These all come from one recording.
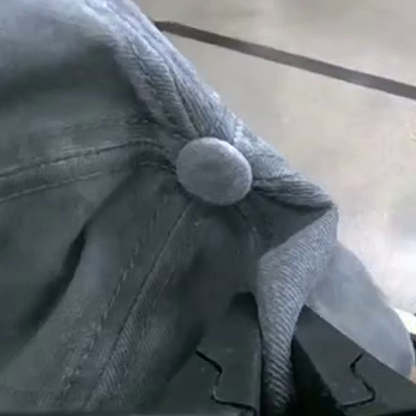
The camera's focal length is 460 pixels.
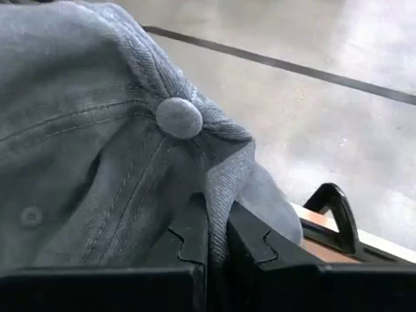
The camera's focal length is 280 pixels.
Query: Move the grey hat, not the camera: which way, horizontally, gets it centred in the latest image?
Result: Right.
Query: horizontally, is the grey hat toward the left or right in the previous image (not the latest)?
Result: Left.
